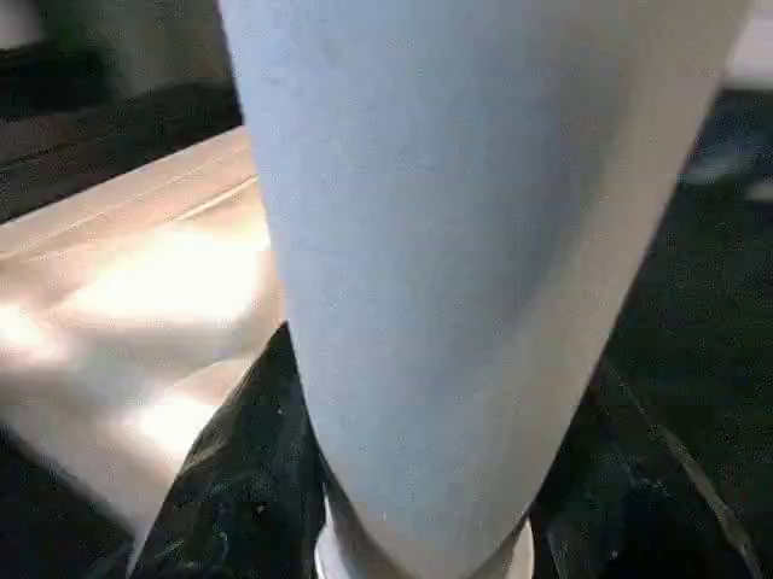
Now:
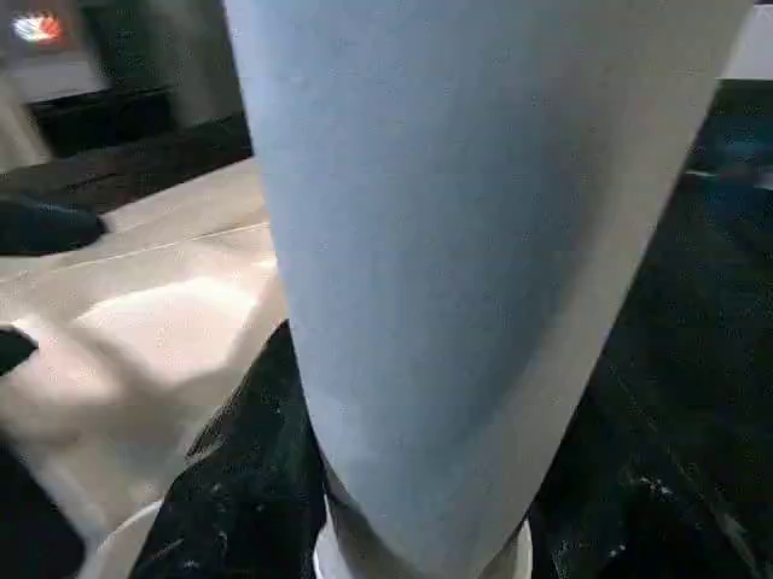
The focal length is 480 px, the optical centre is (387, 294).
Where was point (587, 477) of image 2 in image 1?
on the gripper
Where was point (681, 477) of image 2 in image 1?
on the gripper
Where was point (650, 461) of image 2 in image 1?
on the gripper
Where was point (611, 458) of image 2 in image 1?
on the gripper
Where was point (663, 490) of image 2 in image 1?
on the gripper
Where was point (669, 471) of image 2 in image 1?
on the gripper
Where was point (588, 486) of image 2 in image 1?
on the gripper
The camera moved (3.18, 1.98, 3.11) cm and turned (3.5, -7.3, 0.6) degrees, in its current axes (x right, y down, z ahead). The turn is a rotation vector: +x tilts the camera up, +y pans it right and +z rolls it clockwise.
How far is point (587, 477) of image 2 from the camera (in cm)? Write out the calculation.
Match in image 1: it moves with the camera, so can't triangulate
Estimated depth ~ 7.2 cm
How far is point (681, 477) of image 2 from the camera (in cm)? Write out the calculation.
Match in image 1: it moves with the camera, so can't triangulate
Estimated depth ~ 6.2 cm
